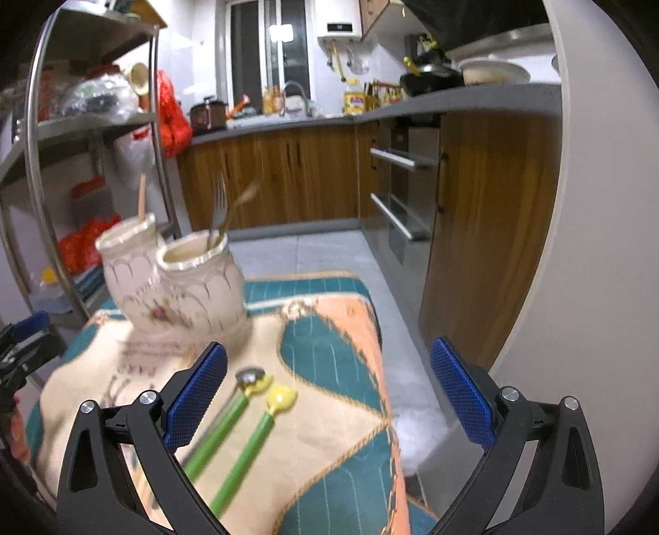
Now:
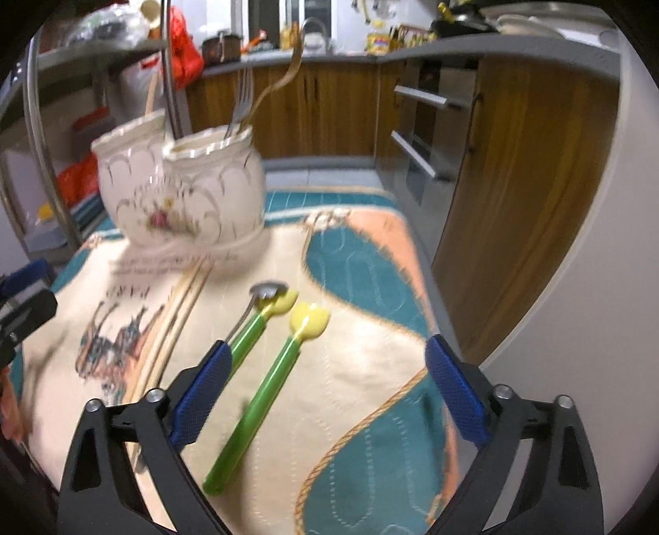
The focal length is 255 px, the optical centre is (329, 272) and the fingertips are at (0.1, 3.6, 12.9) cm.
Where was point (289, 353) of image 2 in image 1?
[266, 423]
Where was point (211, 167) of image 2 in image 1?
[197, 277]
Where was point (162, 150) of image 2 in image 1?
[156, 255]
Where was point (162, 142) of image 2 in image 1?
[156, 247]
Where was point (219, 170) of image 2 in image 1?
[204, 279]
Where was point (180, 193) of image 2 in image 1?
[174, 296]
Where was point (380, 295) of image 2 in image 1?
[339, 375]
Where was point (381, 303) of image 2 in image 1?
[339, 382]
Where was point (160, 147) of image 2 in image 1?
[154, 253]
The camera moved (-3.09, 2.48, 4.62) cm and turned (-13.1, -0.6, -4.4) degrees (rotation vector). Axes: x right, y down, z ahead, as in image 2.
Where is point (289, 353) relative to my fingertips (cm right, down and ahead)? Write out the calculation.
Same point in image 1: (266, 423)
Lens distortion: too large to triangulate
Depth ≈ 14.3 cm
Right of the camera ≈ -2.4 cm
Down from the camera ≈ 4.8 cm
Offset = (right, down, depth) - fingertips = (-2.4, 4.8, 14.3) - (0.1, 3.6, 12.9) = (-2.5, 1.2, 1.4) cm
Between the fingers? maybe
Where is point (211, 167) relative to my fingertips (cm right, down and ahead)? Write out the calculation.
Same point in image 1: (197, 277)
Lens distortion: too large to triangulate
Depth ≈ 16.3 cm
Right of the camera ≈ -8.8 cm
Down from the camera ≈ -7.8 cm
Offset = (right, down, depth) - fingertips = (-8.8, -7.8, 16.3) - (0.1, 3.6, 12.9) = (-8.9, -11.4, 3.4) cm
Between the fingers? no
